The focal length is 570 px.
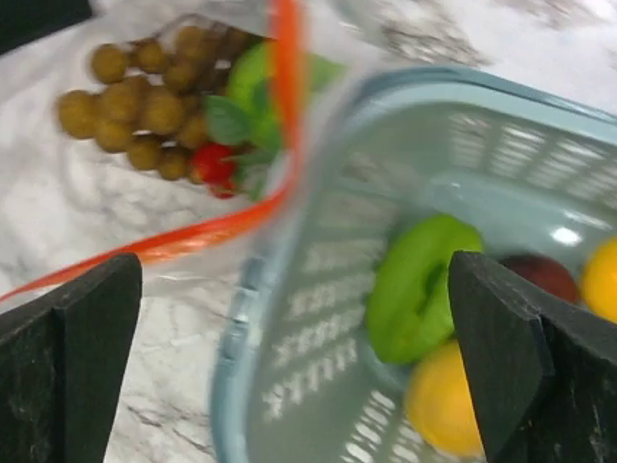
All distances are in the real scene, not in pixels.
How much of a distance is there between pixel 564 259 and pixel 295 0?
252 millimetres

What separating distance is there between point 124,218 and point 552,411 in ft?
1.296

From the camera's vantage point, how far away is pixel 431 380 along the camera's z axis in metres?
0.316

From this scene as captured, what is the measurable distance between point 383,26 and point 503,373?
0.317 m

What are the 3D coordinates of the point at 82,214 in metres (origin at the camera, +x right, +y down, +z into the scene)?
(-0.177, -0.014, 0.449)

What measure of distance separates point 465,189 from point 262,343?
0.631 feet

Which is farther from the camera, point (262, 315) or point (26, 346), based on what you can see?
point (262, 315)

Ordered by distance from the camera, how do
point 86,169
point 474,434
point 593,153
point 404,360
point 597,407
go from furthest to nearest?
point 86,169 → point 404,360 → point 474,434 → point 593,153 → point 597,407

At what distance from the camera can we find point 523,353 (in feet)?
0.325

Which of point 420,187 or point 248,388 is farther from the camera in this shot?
point 420,187

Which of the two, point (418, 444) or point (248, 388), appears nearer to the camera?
point (248, 388)

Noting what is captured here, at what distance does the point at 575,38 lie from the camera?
1.137 feet

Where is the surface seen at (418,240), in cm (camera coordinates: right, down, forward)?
(6.4, 0.5, 33.1)

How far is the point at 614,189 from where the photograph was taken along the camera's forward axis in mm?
272

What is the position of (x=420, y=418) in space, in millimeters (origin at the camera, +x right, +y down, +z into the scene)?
(61, 102, 318)

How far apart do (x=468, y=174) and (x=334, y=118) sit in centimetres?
17.5

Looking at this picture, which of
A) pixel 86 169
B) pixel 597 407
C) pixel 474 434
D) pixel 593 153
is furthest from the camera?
pixel 86 169

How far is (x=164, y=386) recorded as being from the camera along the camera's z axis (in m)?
0.435

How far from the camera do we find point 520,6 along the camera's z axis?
35.5cm

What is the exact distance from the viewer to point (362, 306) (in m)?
0.360

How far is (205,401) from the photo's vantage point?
0.426 meters

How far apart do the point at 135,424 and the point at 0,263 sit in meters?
0.173

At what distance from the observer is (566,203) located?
0.340 meters
